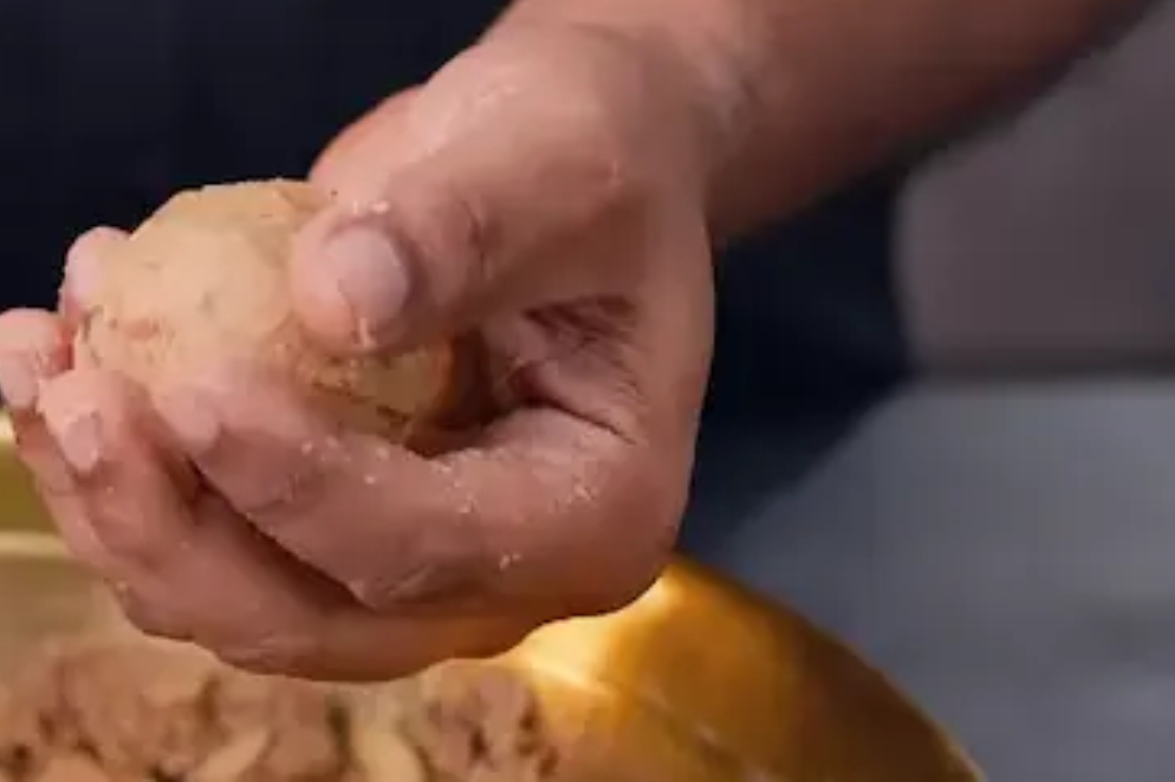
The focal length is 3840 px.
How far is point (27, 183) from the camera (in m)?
0.819
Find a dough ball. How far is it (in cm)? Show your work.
Location: (248, 313)
Opposite edges: (111, 251), (452, 403)
Size in pixels = sqrt((452 - 111)**2 + (403 - 251)**2) = 373 px
Real size ~ 5.7 cm
Distance from the camera = focal length * real size / size in pixels = 3840 * 5.7 / 373 = 58.7 cm
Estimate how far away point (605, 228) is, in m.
0.587
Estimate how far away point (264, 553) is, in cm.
58.1
